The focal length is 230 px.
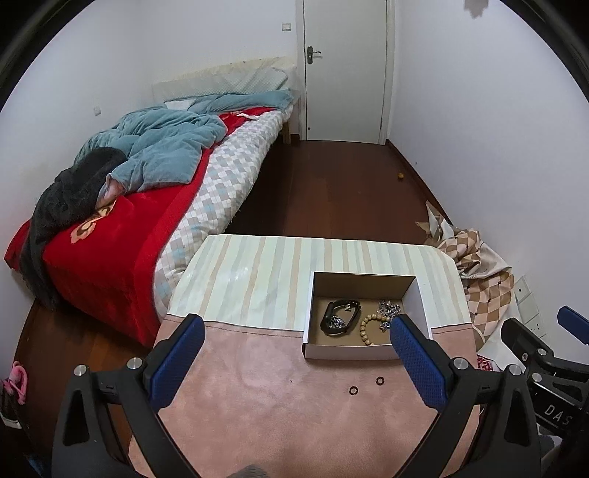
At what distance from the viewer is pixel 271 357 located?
0.324 meters

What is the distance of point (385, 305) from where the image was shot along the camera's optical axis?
37.9 centimetres

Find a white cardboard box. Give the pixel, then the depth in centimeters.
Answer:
[346, 350], 28.0 centimeters

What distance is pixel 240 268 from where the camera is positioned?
1.480ft

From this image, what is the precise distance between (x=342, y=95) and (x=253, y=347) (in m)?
2.331

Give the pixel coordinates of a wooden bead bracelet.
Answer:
[368,327]

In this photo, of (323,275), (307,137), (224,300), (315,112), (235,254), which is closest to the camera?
(323,275)

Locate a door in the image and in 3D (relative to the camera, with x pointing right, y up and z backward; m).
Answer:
(346, 66), at (0.482, 1.767, -1.600)

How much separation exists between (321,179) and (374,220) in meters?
0.559

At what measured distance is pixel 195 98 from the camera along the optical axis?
5.648ft

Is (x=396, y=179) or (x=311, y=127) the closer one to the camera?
(x=396, y=179)

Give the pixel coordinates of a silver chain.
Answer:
(388, 309)

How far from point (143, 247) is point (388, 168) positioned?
6.224 ft

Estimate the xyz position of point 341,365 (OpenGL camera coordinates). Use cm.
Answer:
(7.0, -17.8, -31.2)

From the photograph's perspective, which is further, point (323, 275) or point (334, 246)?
point (334, 246)

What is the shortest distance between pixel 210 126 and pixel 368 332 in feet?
3.158

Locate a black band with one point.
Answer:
[340,313]

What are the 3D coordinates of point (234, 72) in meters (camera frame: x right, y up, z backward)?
(-0.586, 1.688, -1.605)

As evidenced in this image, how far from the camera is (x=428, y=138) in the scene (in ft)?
4.224

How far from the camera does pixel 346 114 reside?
1.989 m

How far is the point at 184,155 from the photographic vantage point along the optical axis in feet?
2.121

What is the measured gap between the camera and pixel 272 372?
308 mm

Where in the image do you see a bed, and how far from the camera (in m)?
(138,229), 0.458 m
